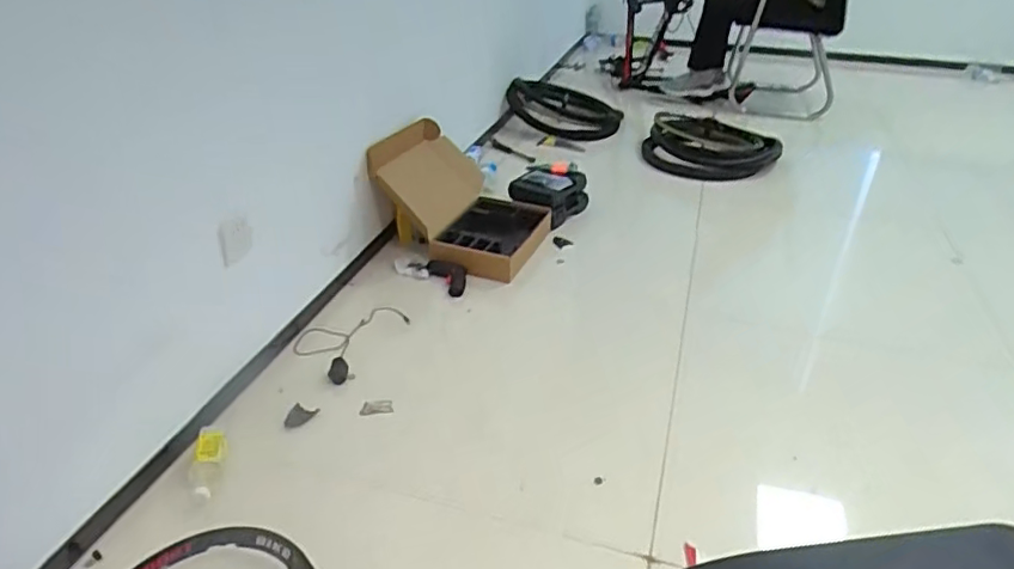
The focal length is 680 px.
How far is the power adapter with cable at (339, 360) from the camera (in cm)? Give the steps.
Endpoints: (328, 379), (403, 311)
Real span ≈ 25.7 cm
Span in pixels = √((403 − 328)² + (379 − 311)²) = 101 px
Distance from the camera = focal length × real span ÷ span in pixels = 680 × 25.7 ÷ 101 = 173.0 cm
